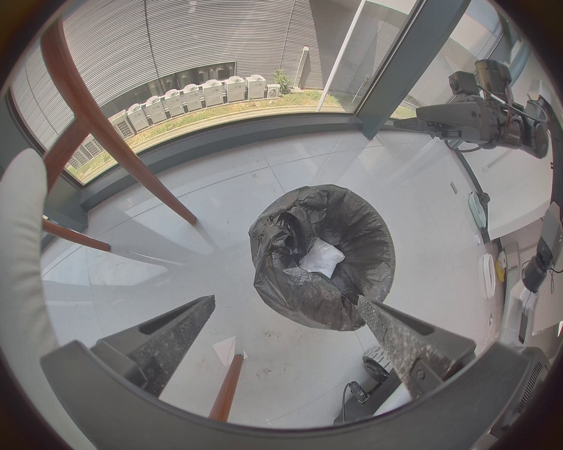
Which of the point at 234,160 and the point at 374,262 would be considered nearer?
the point at 374,262

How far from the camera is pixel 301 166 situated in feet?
1.90

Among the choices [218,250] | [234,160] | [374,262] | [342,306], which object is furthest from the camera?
[234,160]

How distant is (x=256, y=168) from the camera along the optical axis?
0.54 meters

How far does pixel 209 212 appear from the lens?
450mm

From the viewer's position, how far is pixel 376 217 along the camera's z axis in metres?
0.26

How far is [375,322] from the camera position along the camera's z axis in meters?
0.07

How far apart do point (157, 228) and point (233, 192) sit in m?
0.28

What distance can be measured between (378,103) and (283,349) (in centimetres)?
113.1

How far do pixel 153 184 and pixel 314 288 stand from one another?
1.000ft

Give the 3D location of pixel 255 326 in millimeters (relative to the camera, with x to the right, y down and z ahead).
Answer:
(-69, 273, 363)

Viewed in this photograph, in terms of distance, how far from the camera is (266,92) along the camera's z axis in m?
0.47

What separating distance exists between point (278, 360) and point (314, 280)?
0.34 m

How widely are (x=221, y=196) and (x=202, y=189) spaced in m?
0.07

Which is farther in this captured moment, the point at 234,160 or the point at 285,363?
the point at 234,160

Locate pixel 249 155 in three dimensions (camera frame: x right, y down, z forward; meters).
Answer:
(-0.123, -0.271, 0.552)

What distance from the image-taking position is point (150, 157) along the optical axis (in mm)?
421

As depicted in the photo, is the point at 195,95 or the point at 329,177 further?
the point at 329,177

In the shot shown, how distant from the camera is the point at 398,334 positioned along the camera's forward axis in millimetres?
50

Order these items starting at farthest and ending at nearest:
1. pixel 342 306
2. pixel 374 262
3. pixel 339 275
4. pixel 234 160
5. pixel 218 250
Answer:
pixel 234 160
pixel 218 250
pixel 339 275
pixel 374 262
pixel 342 306

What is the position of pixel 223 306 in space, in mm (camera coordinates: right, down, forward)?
(-156, 220, 369)

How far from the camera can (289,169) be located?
562 mm

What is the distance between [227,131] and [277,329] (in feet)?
2.26
